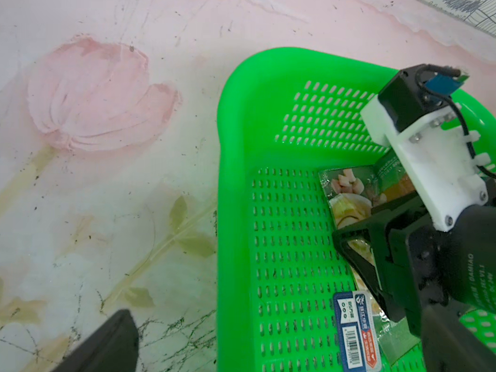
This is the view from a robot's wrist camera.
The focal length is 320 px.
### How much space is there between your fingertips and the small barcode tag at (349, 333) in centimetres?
The Euclidean distance from the gripper fingertips to the small barcode tag at (349, 333) is 18.5 centimetres.

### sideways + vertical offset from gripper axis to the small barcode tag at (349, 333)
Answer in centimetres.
To line the gripper up with the small barcode tag at (349, 333) in its own frame, it should move 5.5 centimetres to the right and 14.7 centimetres down.

